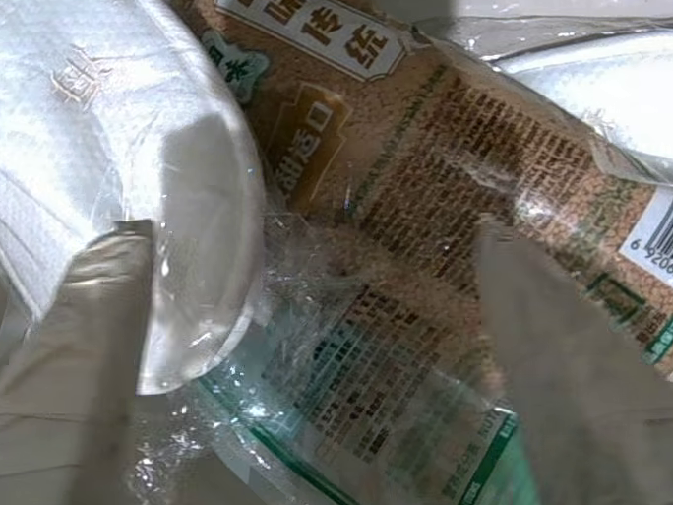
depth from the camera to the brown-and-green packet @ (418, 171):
242 millimetres
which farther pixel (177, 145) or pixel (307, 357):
pixel (307, 357)
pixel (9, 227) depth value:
215 millimetres
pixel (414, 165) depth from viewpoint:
242 millimetres
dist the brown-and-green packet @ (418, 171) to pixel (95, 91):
117 millimetres
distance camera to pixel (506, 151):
236 millimetres
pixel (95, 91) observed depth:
200 millimetres
